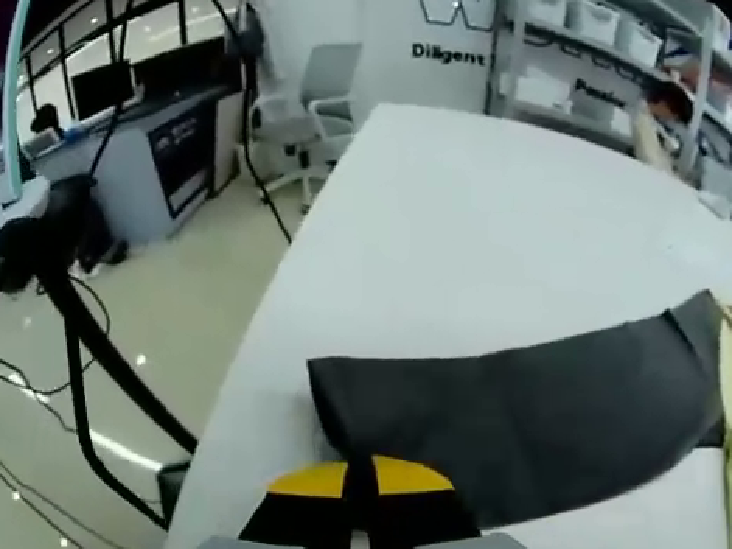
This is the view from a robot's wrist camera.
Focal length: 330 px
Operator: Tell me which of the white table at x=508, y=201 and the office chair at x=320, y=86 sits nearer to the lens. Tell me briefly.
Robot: The white table is in front.
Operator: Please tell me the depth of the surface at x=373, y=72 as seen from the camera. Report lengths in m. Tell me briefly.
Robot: 2.08 m, roughly.
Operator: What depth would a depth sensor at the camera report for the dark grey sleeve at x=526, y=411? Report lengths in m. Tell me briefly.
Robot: It's 0.15 m away.
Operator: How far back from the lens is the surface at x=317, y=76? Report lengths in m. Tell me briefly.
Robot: It's 1.74 m away.
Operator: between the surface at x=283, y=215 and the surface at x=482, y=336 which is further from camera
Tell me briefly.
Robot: The farther one is the surface at x=283, y=215.
